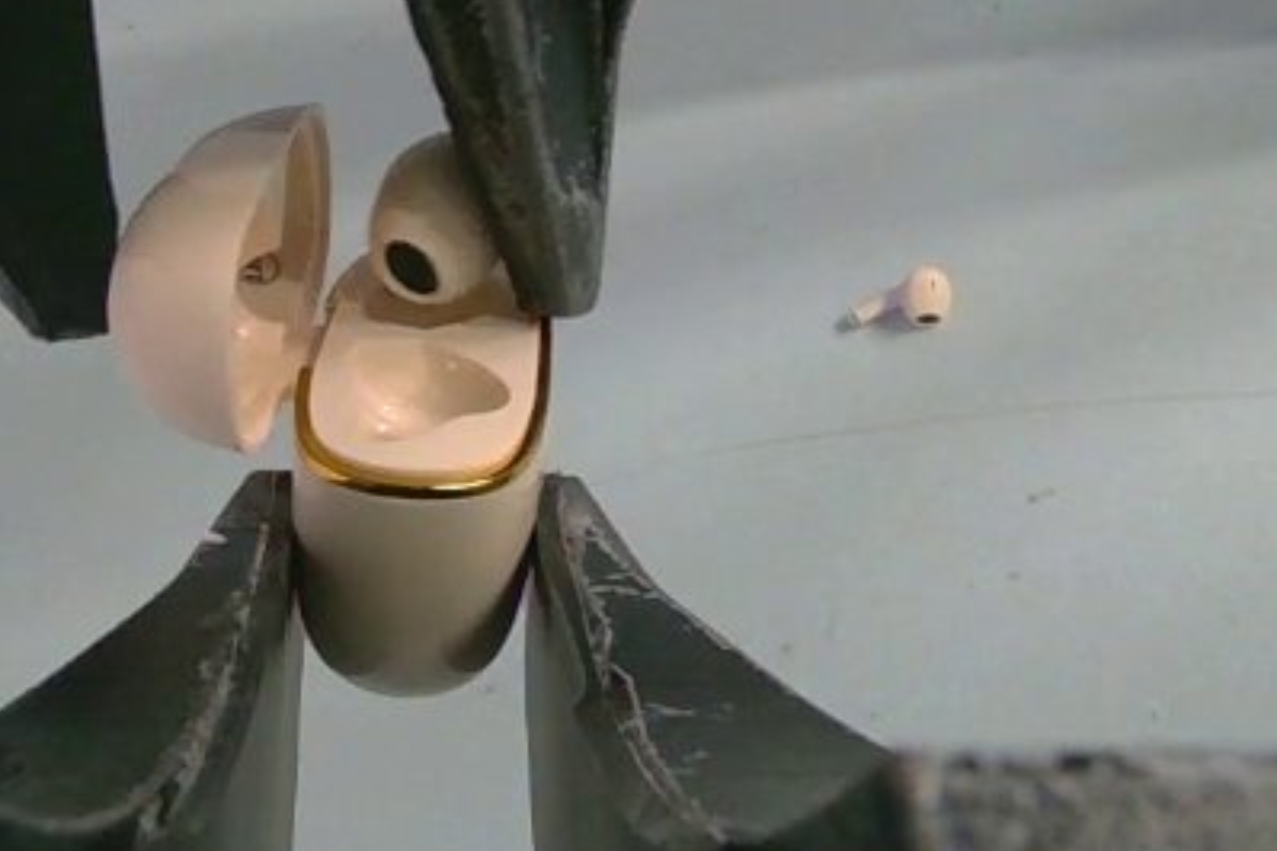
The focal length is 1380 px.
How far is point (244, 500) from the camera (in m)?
0.14
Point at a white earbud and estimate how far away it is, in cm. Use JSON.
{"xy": [920, 299], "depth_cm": 43.4}
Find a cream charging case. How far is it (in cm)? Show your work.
Location: (411, 382)
Edge pixels: (194, 144), (515, 607)
Size in the image = sqrt((515 - 194)^2 + (607 - 144)^2) = 563 px
Actual size ≈ 5.1 cm
Distance from the camera = focal length * actual size / size in the image = 1380 * 5.1 / 563 = 12.5 cm
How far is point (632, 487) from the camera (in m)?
0.44
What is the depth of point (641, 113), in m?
0.55
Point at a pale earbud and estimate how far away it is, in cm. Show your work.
Location: (430, 244)
Edge pixels: (397, 158), (448, 303)
Size in the image = sqrt((448 - 397)^2 + (303 - 158)^2) = 154 px
Actual size ≈ 1.6 cm
Distance from the camera = focal length * actual size / size in the image = 1380 * 1.6 / 154 = 14.3 cm
